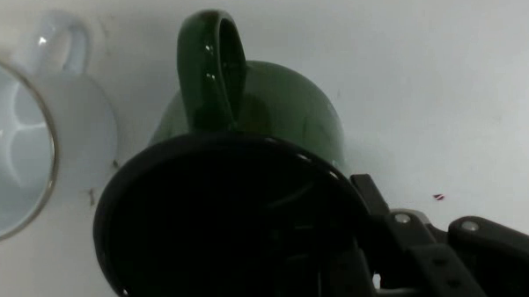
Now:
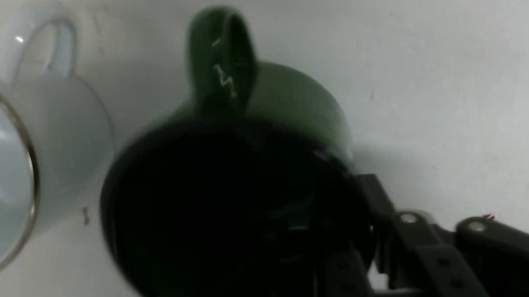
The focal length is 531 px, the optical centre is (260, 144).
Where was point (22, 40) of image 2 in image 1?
[45, 41]
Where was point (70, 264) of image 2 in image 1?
[76, 241]
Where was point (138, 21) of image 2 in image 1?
[141, 28]
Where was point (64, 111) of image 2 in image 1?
[77, 101]
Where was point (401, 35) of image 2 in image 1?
[362, 42]
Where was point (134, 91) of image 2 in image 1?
[136, 88]
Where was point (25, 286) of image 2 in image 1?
[35, 261]
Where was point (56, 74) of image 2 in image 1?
[70, 72]
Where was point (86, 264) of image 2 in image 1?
[90, 240]
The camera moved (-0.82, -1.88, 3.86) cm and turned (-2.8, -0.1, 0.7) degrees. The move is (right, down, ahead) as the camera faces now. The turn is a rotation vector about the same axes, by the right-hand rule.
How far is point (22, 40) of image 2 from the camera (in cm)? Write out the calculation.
In image 1: (45, 41)
Lens distortion: small
Without the rotation = (45, 41) rotated by (2.8, 0.1, -0.7) degrees = (42, 17)
Disparity in y = 17 − 40 = -23 px
Pixels from centre = 17 − 144 = -127 px
Depth = (focal length × move down − pixels from centre × move ahead) ÷ disparity = (531 × (-1.88) − (-127) × 3.86) ÷ (-23) = (-998.28 − (-490.22)) ÷ (-23) = -508.06 ÷ (-23) = 22.1 cm
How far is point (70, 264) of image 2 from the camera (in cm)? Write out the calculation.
In image 1: (76, 241)
Lens distortion: small
Without the rotation = (76, 241) rotated by (2.8, 0.1, -0.7) degrees = (79, 217)
Disparity in y = 217 − 264 = -47 px
Pixels from centre = 217 − 144 = 73 px
Depth = (focal length × move down − pixels from centre × move ahead) ÷ disparity = (531 × (-1.88) − 73 × 3.86) ÷ (-47) = (-998.28 − 281.78) ÷ (-47) = -1280.06 ÷ (-47) = 27.2 cm
